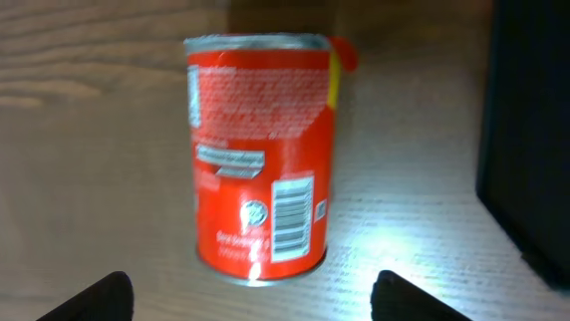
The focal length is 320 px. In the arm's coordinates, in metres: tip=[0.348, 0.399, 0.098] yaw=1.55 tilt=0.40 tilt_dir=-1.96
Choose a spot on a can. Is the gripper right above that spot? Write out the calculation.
Can: pixel (263, 78)
Spot straight below the gripper: (285, 236)
Error right in the image ~ -0.008 m
Error up in the image ~ 0.062 m
Image right, in the arm's axes = (cos(yaw), sin(yaw)) = (cos(1.55), sin(1.55)) = (0.021, 1.000)
Image up, in the arm's axes = (-sin(yaw), cos(yaw)) = (-1.000, 0.021)
Move = error right * image right + error up * image up = -0.008 * (0.021, 1.000) + 0.062 * (-1.000, 0.021) = (-0.062, -0.007) m
New position = tip + move = (0.348, 0.399) + (-0.062, -0.007) = (0.286, 0.392) m
Distance to move = sqrt((-0.062)**2 + (-0.007)**2) = 0.062 m
Lined up (within 0.02 m)? 0.062 >= 0.02, so no
